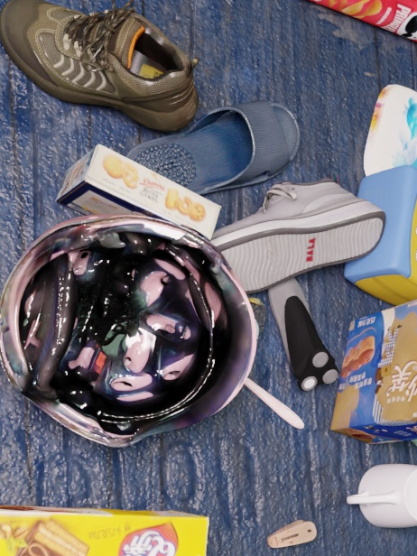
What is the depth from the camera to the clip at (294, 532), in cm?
99.5
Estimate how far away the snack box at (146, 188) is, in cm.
89.8
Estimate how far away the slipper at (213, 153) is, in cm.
101.0
